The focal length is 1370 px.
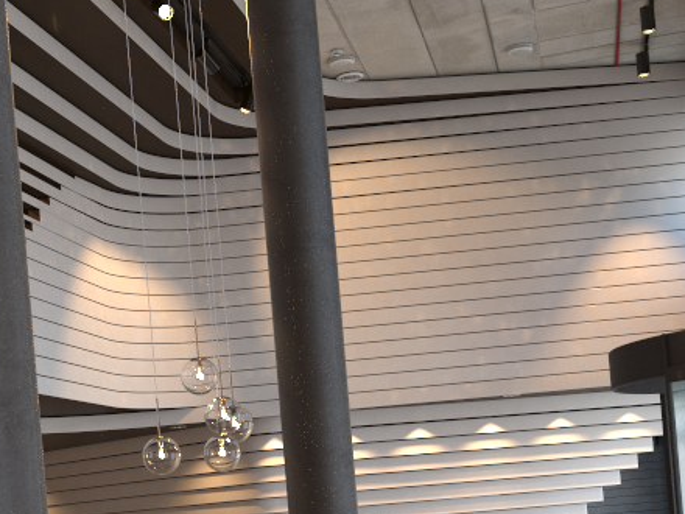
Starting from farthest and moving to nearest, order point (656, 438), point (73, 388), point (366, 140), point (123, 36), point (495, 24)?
point (656, 438) > point (366, 140) > point (495, 24) > point (73, 388) > point (123, 36)

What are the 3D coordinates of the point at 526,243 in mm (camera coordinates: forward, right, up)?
(15710, 1991, 106)

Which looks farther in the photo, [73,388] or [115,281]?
[115,281]

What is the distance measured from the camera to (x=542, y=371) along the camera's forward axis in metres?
15.5

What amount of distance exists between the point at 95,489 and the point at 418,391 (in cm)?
468

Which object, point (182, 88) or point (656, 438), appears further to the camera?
point (656, 438)

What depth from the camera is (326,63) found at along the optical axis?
14.7m

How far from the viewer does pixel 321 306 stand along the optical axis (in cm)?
742

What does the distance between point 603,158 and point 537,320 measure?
188 centimetres

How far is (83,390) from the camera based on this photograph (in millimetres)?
13474

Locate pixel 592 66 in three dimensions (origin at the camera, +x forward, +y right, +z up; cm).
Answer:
(1594, 264, 197)

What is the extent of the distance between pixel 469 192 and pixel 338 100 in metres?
1.78

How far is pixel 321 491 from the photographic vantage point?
7.22 m

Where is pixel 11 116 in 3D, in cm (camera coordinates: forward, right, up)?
(328, -78, 33)

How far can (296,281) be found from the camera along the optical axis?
7433mm

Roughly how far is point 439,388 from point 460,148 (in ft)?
8.62

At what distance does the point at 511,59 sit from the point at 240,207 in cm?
322

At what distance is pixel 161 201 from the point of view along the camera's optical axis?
15.5 meters

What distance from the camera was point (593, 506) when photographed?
31560 mm

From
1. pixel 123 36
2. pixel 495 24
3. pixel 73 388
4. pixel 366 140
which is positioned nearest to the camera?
pixel 123 36

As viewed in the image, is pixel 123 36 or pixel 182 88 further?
pixel 182 88

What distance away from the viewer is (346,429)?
738 centimetres

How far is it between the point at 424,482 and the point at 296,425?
9050 millimetres
